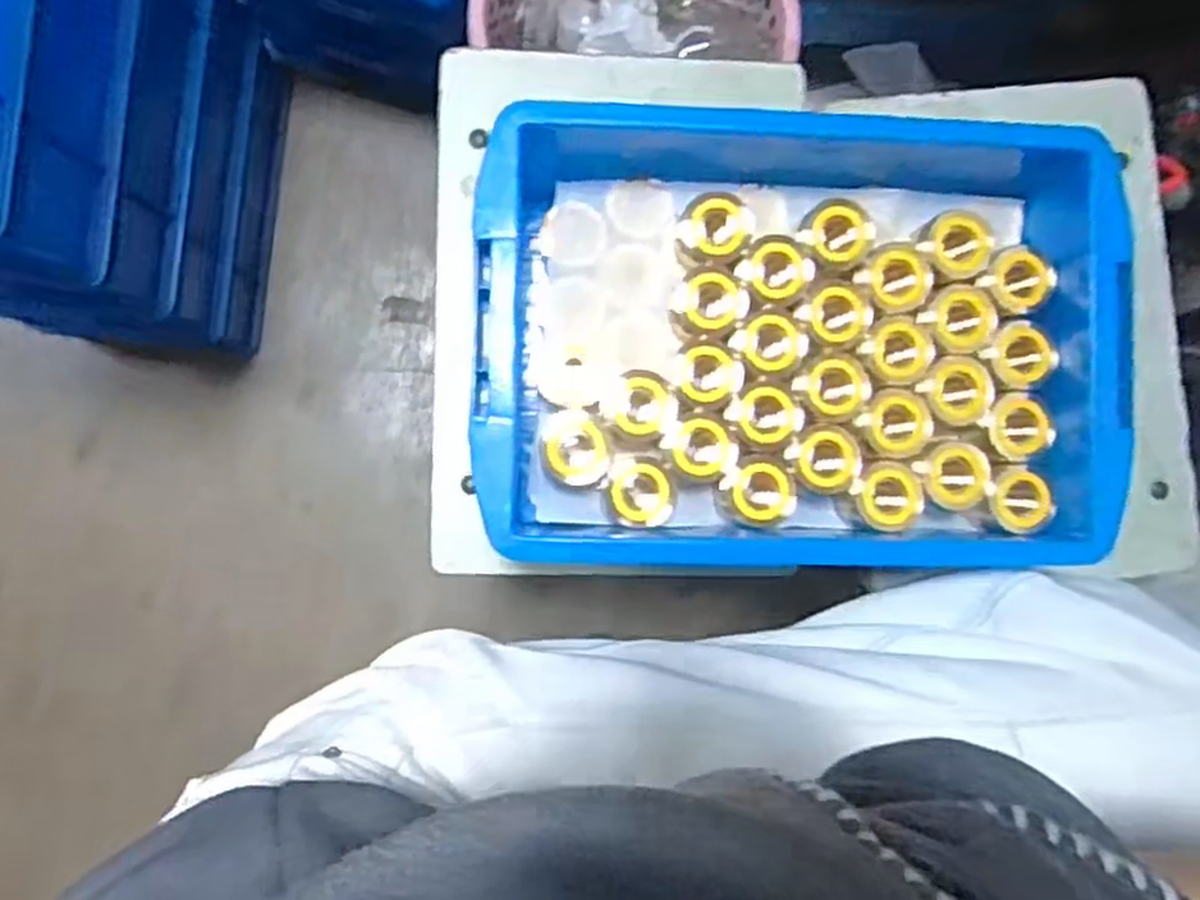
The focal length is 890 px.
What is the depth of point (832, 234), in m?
0.504
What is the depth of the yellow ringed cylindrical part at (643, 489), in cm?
50.7
